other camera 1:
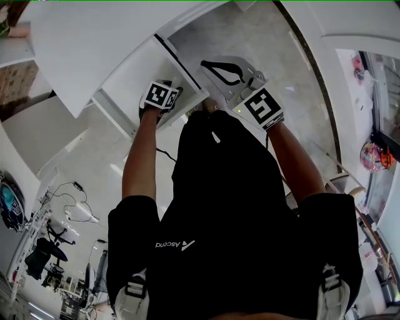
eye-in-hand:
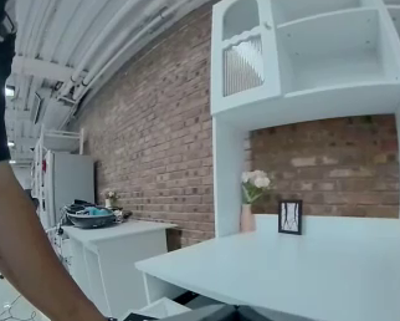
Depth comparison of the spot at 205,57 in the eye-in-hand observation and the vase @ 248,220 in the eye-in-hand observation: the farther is the spot at 205,57 in the eye-in-hand observation.
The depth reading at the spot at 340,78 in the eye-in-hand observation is 712 mm.
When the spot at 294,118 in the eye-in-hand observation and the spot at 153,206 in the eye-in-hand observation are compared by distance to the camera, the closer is the spot at 294,118 in the eye-in-hand observation.
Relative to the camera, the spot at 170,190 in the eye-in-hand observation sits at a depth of 1476 mm.
